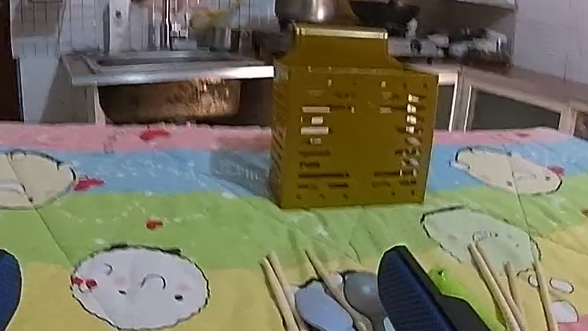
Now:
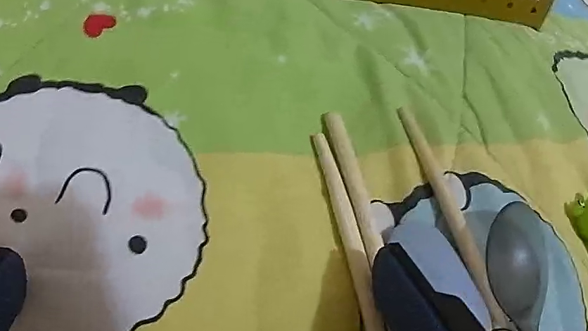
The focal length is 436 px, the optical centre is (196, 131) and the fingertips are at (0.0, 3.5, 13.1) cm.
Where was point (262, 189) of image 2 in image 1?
[236, 280]
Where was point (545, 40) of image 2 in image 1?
[422, 207]
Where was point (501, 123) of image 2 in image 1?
[371, 250]
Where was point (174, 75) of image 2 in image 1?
[193, 244]
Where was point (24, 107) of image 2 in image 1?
[120, 254]
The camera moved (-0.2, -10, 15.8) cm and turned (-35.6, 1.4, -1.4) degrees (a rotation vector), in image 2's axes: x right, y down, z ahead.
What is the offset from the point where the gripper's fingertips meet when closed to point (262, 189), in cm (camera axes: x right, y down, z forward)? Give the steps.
Same point in image 1: (236, 280)
Lens distortion: too large to triangulate
Depth: about 13.4 cm
Right of the camera = (x - centre x) * depth / focal length = (262 - 196) * 13.4 / 436 = 2.0 cm
Down from the camera = (y - centre y) * depth / focal length = (189 - 131) * 13.4 / 436 = 1.8 cm
Offset = (right, down, depth) - fingertips = (2.0, 1.8, 13.4) - (0.0, 3.5, 13.1) = (2.0, -1.7, 0.3) cm
Would the fingertips close on that exact spot? maybe
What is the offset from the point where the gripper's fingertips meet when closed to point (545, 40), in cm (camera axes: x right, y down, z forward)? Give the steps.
Same point in image 1: (422, 207)
Lens distortion: too large to triangulate
Depth: about 19.7 cm
Right of the camera: about 21.2 cm
Down from the camera: about -5.5 cm
Offset = (right, down, depth) - fingertips = (21.2, -5.5, 19.7) - (0.0, 3.5, 13.1) = (21.2, -9.0, 6.6) cm
Would the fingertips close on that exact spot? no
